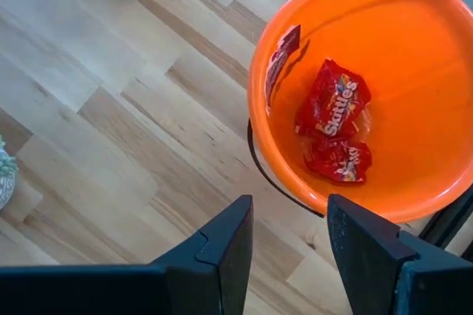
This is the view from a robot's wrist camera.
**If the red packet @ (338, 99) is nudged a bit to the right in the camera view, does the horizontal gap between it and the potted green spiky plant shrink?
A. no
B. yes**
A. no

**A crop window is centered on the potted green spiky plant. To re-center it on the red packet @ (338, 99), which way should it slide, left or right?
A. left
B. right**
B. right

